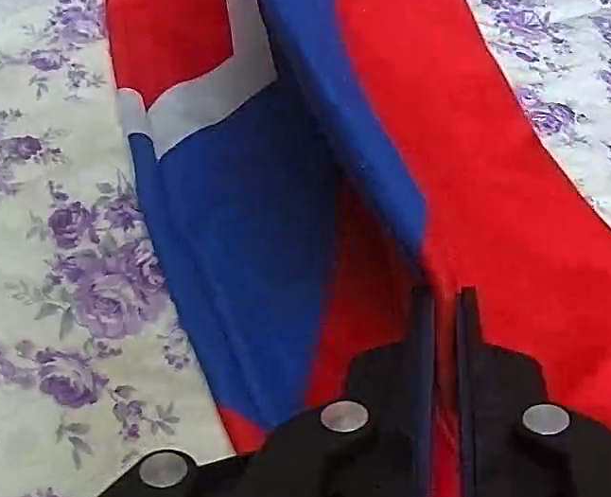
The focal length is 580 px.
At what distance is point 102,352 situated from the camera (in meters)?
0.169

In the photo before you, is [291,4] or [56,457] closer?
[56,457]

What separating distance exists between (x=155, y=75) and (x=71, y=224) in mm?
86

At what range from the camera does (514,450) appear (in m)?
0.078

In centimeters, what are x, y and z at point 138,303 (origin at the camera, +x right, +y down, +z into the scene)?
(-5.4, 1.9, 18.3)

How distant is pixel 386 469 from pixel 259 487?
1.8 centimetres

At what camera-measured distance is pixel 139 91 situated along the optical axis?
9.40 inches

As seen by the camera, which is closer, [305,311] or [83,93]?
[305,311]

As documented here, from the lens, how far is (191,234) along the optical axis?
0.653 feet

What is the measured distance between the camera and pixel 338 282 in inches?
7.71

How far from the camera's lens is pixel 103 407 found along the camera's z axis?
158 mm

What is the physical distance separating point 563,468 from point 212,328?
126 mm

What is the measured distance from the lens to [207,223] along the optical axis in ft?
0.667

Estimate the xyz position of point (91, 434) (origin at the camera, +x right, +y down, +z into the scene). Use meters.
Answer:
(-0.062, 0.053, 0.152)

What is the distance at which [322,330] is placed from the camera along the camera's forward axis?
0.598ft

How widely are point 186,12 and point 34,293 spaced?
0.555 feet

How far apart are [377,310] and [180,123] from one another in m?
0.110

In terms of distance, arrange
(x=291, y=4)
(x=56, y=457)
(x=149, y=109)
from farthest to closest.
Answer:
(x=149, y=109)
(x=291, y=4)
(x=56, y=457)

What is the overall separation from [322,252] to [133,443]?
0.092m

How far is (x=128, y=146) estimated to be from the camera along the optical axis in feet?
0.741

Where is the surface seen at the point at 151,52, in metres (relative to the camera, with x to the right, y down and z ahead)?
(-0.075, -0.087, 0.254)

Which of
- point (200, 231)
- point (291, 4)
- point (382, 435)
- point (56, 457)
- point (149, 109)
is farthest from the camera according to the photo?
point (149, 109)

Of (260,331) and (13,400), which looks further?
(260,331)
